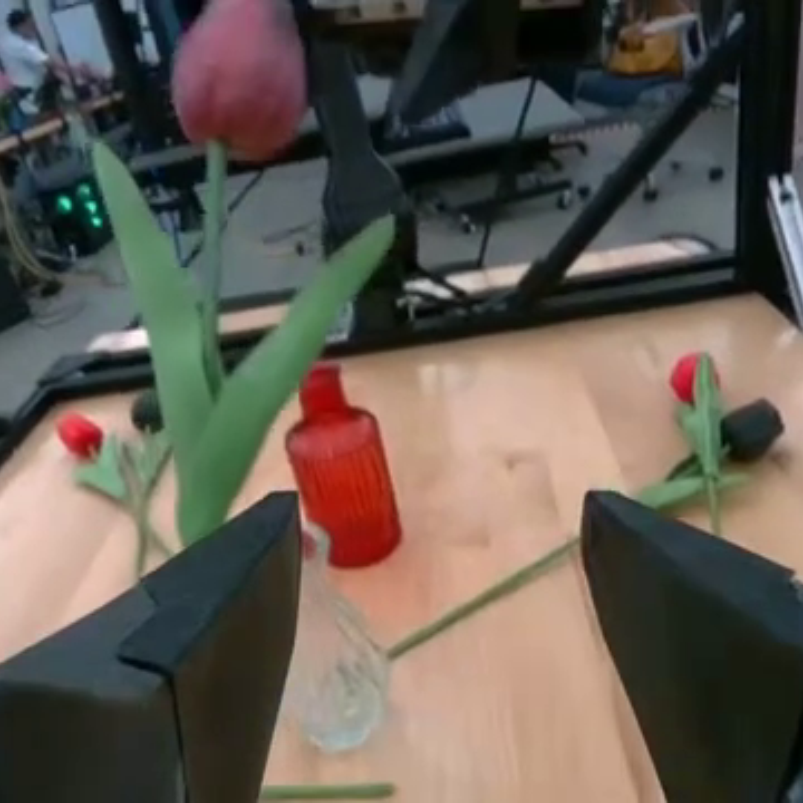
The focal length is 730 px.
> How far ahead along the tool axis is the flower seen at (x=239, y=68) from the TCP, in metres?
0.103 metres
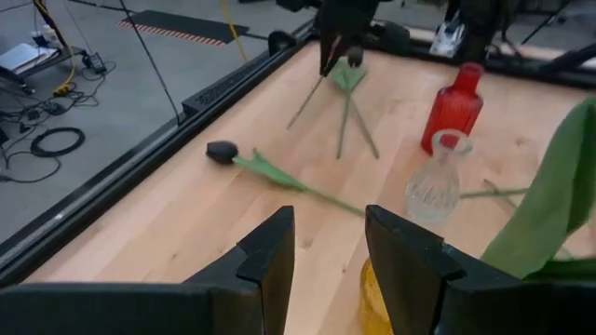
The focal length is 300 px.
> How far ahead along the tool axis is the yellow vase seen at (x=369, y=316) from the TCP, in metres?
0.103 metres
